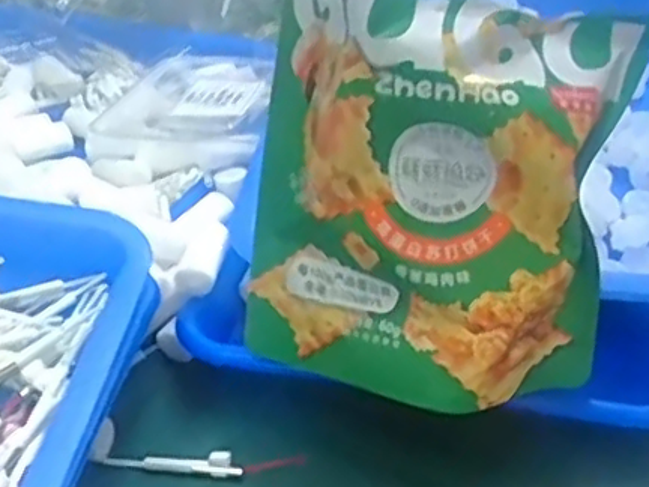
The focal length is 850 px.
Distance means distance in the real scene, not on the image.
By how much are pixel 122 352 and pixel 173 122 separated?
24.1 centimetres

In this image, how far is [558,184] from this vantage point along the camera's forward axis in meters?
0.317

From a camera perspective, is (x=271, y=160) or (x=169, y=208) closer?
(x=271, y=160)

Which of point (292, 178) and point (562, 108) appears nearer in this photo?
point (562, 108)

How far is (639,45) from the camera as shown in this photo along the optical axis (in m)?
0.327

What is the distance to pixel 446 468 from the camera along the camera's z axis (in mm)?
372

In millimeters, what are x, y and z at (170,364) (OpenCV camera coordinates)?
(-78, 62, 437)

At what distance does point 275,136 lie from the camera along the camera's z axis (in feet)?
1.200

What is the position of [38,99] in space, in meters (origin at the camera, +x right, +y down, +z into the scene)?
(-0.207, -0.104, 0.640)

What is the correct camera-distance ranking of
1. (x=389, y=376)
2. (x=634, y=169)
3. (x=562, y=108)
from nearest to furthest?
(x=562, y=108), (x=389, y=376), (x=634, y=169)

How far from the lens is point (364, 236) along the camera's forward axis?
34.4 centimetres

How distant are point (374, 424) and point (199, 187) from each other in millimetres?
193

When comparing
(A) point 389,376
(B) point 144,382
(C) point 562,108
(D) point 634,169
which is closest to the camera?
(C) point 562,108

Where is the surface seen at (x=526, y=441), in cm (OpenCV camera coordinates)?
(9.0, 8.8, 37.0)

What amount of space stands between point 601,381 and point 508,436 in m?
0.048

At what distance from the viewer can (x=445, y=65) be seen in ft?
1.016

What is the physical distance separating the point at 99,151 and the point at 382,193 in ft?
0.939

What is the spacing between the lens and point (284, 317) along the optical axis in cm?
38.2

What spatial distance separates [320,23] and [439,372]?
14.7 centimetres

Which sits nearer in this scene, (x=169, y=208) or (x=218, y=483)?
(x=218, y=483)

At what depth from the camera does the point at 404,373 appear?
0.349 metres

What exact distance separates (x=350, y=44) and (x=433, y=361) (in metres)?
0.129

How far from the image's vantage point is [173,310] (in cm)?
42.9
